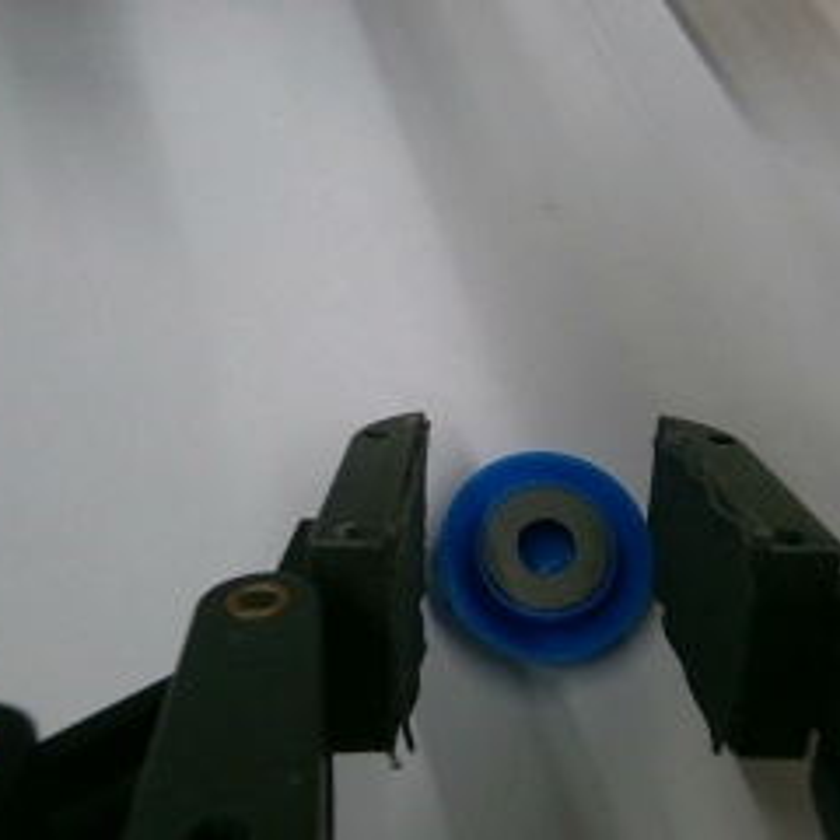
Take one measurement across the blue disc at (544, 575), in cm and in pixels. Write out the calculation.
Real span ≈ 2.9 cm
Edges: (544, 453), (544, 659)
Span in the image = 659 − 453 = 206 px
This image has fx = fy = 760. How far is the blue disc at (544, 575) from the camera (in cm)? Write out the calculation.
Depth = focal length × real span / span in the image = 760 × 2.9 / 206 = 10.7 cm
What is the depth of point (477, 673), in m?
0.105
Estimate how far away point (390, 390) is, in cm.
12.3
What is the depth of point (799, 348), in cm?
12.8
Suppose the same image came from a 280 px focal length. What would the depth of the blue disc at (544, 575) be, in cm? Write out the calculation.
Depth = focal length × real span / span in the image = 280 × 2.9 / 206 = 3.9 cm
